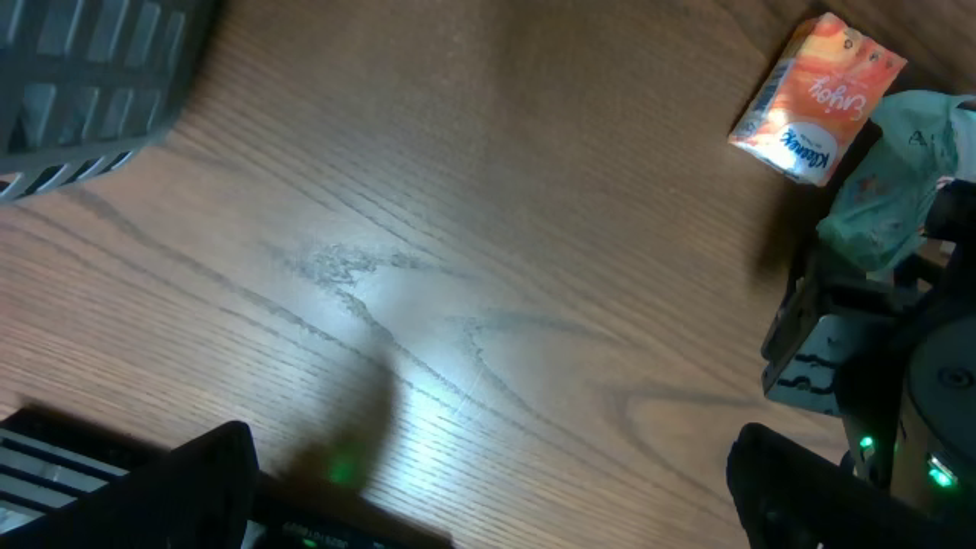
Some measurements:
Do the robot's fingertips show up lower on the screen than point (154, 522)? no
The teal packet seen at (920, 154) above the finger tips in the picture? yes
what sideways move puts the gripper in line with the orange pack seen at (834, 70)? 17.7 cm to the right
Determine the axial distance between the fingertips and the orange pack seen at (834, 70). 20.2 cm
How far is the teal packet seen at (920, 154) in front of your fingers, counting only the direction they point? 19.0 cm
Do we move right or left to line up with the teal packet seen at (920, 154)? right
